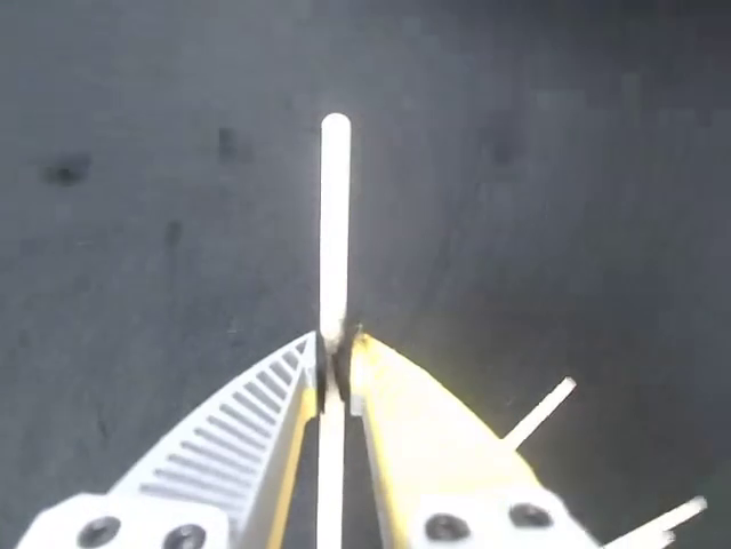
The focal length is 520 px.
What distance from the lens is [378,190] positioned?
0.761ft

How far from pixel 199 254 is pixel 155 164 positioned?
4.3 cm

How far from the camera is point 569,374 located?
238 mm

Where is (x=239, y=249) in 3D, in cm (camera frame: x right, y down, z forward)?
(-5.0, -0.8, 22.8)

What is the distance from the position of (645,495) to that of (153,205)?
0.26 m

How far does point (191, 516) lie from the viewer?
0.239 ft

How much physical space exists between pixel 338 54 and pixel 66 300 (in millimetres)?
159

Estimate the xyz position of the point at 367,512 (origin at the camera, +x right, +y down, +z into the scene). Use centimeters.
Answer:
(0.6, 10.8, 22.9)

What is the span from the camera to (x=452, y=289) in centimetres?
23.4

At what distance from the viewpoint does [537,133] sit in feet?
0.78

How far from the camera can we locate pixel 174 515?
73 mm

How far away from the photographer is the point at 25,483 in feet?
0.72

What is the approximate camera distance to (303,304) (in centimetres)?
22.9

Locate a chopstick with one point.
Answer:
(334, 206)

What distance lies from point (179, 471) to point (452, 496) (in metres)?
0.04
